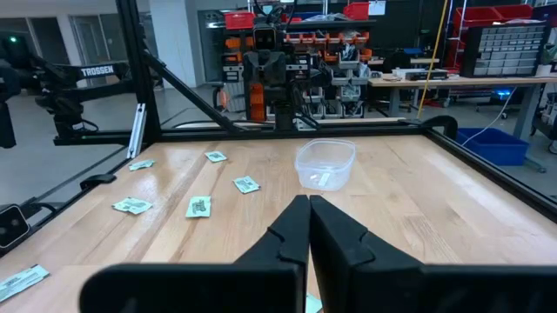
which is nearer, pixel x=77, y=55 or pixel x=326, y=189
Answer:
Pixel x=326, y=189
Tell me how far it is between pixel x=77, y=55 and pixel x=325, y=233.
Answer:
6.02 meters
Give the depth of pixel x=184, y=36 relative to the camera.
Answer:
4.87 meters
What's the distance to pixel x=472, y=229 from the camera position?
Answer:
0.37 meters
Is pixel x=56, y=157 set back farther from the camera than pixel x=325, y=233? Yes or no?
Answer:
Yes
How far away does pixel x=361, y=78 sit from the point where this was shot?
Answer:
2.21 meters
